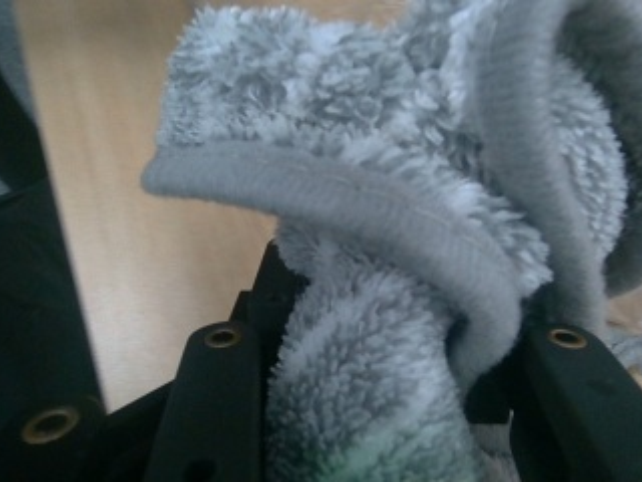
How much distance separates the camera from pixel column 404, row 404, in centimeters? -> 6.2 centimetres
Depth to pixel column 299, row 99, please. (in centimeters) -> 6.9 centimetres
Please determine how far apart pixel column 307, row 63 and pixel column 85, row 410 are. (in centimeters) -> 6.1 centimetres
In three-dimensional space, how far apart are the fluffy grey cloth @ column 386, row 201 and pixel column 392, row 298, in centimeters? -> 1.5 centimetres
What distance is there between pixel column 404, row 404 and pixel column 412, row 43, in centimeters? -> 5.6 centimetres
